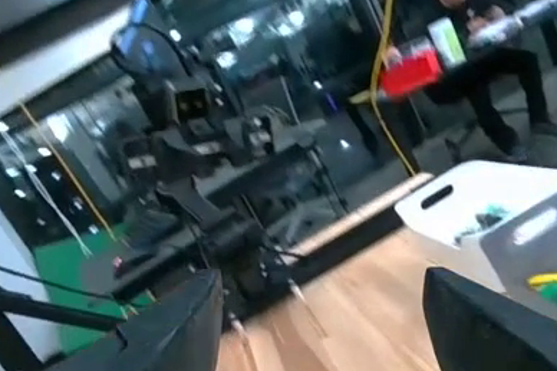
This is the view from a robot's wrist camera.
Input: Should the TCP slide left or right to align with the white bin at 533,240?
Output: right
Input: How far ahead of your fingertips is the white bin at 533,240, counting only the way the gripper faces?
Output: 33.6 cm
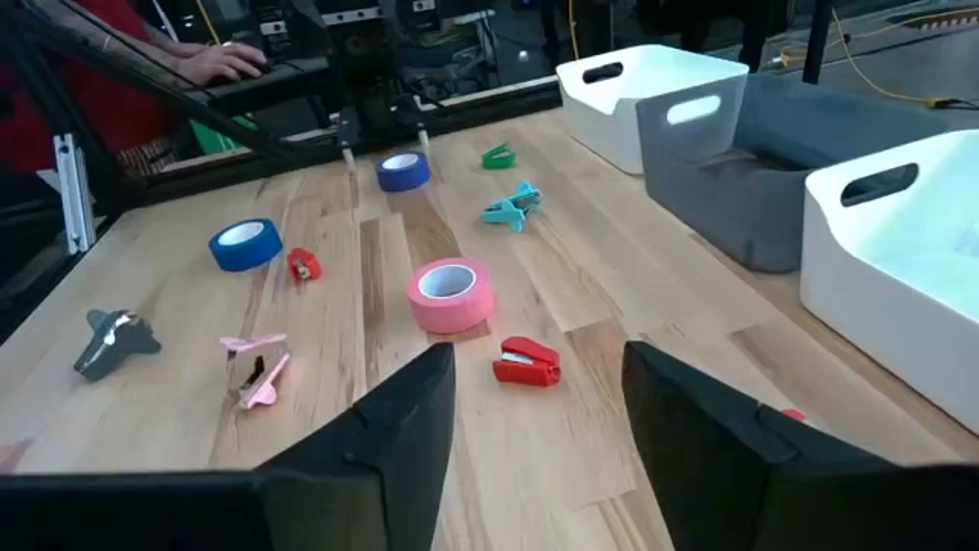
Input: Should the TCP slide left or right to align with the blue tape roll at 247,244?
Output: left
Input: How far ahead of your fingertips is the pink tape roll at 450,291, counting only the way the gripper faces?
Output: 24.4 cm
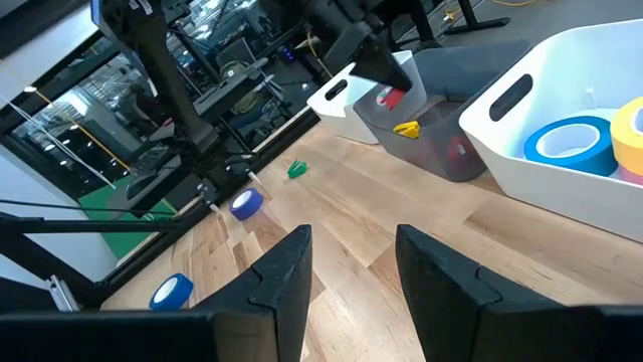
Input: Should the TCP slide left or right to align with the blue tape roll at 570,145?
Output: right
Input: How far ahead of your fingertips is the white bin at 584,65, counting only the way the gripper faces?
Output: 20.1 cm
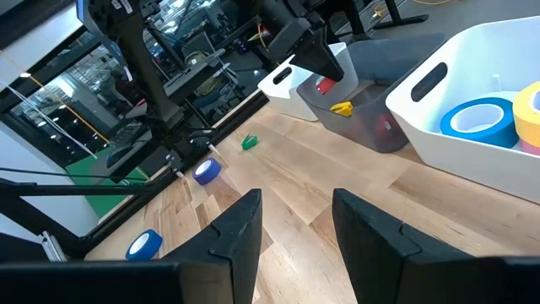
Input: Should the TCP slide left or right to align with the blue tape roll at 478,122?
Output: right
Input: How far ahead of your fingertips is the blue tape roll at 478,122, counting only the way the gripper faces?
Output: 16.1 cm
